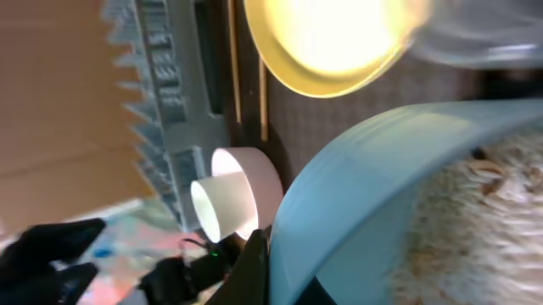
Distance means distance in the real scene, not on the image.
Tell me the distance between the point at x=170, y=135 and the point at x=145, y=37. 12.0 centimeters.
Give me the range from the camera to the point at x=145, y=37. 31.8 centimeters.
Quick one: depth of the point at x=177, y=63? 34.3 centimeters.
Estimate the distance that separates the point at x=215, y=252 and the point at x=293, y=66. 45.7 centimeters.
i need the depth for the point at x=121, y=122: 90.6 centimeters.
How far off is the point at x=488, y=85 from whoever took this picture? 13.5 centimeters.
